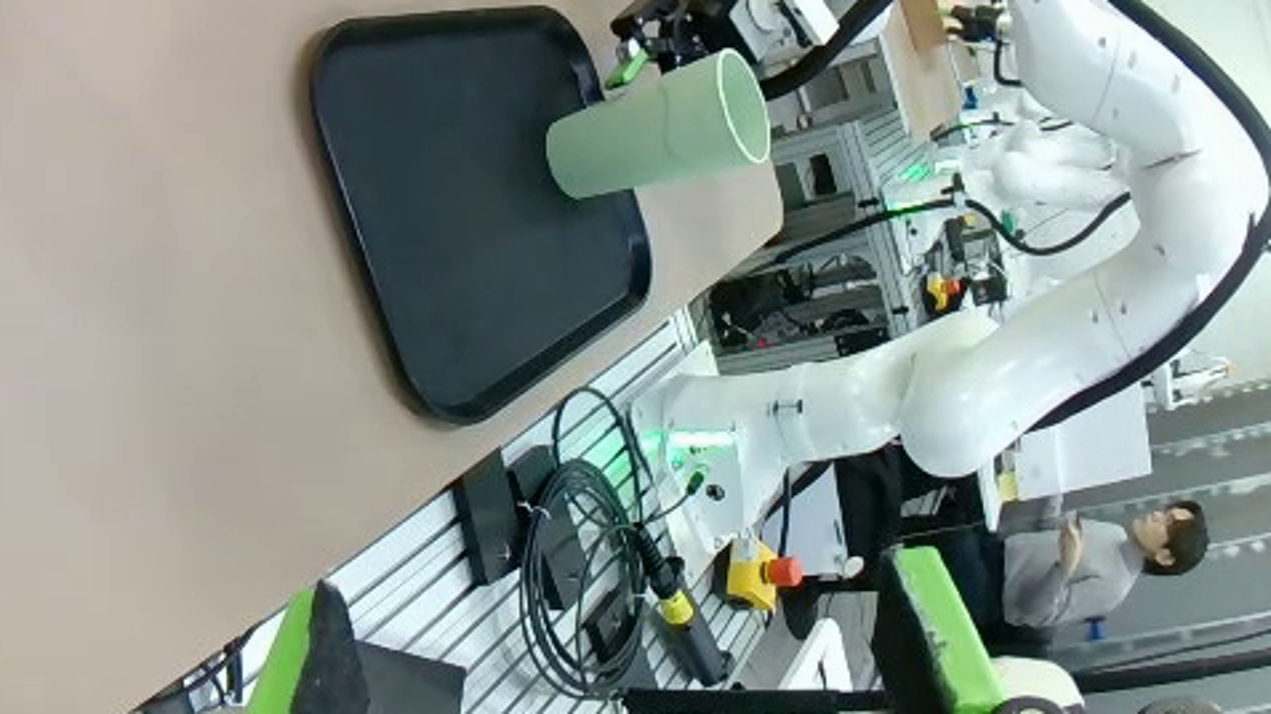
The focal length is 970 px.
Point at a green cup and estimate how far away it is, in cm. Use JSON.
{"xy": [696, 121], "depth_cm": 67.8}
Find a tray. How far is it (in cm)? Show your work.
Position in the image: (494, 273)
Opposite edges: (428, 13), (543, 377)
Apparent size = √((543 - 428)² + (377 - 13)²) = 382 px
Actual size ≈ 26.7 cm
Distance = focal length × actual size / apparent size = 970 × 26.7 / 382 = 67.8 cm
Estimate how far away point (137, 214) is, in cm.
44.0
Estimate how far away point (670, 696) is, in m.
0.787
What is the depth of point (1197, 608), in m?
3.502
